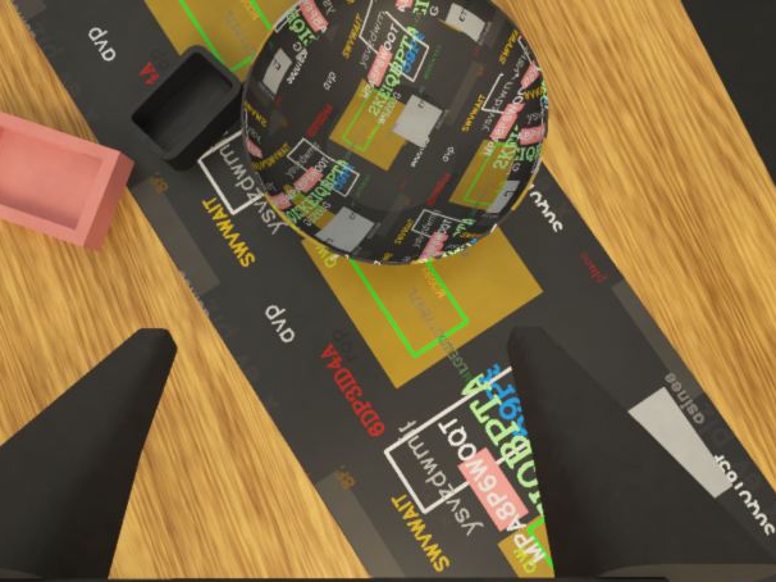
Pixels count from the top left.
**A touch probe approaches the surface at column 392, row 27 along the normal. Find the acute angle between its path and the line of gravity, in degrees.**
42°.

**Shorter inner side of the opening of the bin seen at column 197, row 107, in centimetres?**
3.5 centimeters.

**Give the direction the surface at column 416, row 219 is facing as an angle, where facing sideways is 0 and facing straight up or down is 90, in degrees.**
56°.

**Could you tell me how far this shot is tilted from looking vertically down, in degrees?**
6°.

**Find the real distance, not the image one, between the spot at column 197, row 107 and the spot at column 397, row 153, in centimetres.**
13.8 centimeters.

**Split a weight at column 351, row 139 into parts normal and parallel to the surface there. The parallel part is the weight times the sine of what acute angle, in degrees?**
0°.

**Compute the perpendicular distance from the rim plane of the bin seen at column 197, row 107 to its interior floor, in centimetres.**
1.5 centimeters.

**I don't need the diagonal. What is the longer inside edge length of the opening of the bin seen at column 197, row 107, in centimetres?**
6.1 centimeters.

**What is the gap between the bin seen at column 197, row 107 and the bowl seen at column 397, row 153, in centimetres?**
2.6 centimeters.

